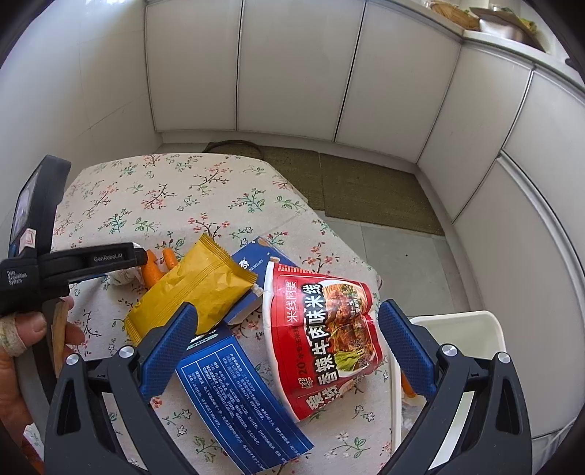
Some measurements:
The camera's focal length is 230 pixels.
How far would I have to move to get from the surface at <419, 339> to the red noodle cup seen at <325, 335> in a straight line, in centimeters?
About 8.8 centimeters.
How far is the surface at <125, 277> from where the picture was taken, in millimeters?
About 192 millimeters.
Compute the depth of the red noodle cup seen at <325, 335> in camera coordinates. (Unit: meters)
About 0.151 meters.
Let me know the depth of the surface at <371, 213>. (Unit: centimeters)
About 71.4 centimeters.
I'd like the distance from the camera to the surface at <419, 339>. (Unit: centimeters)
About 7.2 centimeters.
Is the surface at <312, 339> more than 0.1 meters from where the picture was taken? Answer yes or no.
Yes.
